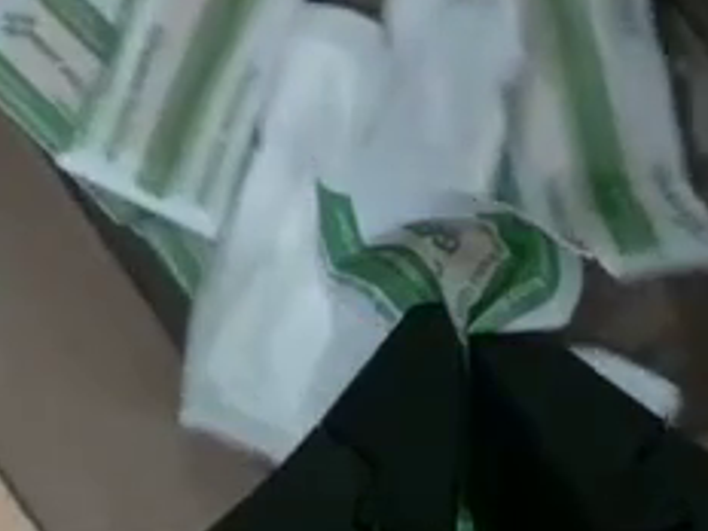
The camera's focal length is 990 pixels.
the surface at (163, 416) range from camera (cm)	21
line length the surface at (163, 416) to the surface at (431, 102) (cm)	9
depth at the pale-green strip @ (450, 263) (cm)	17
